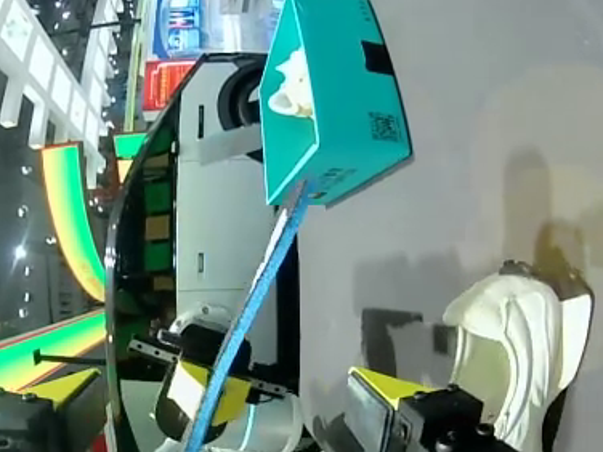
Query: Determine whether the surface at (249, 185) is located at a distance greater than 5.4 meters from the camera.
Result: nope
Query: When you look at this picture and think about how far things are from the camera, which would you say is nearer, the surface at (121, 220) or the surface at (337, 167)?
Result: the surface at (337, 167)
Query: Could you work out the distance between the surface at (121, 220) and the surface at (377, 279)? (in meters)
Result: about 2.55 meters
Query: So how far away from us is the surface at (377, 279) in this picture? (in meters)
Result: about 0.56 meters
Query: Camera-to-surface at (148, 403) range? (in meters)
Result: about 2.27 meters
